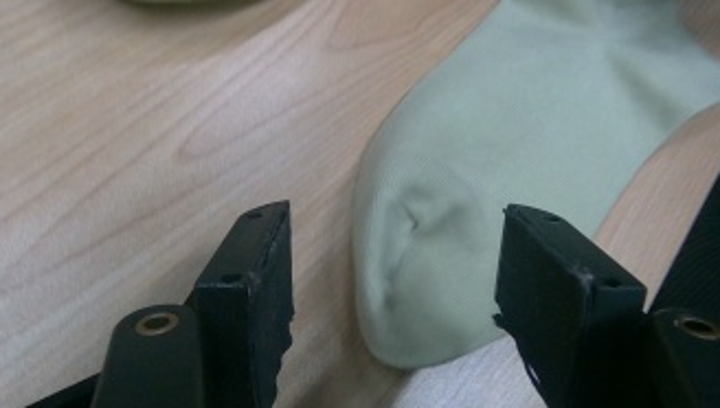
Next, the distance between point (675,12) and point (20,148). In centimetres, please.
23.8 cm
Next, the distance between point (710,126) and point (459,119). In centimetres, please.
11.6 cm
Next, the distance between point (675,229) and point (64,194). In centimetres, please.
18.3 cm
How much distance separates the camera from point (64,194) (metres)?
0.113 m
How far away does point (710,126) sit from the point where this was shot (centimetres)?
18.7 cm
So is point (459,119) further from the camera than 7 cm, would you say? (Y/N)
Y
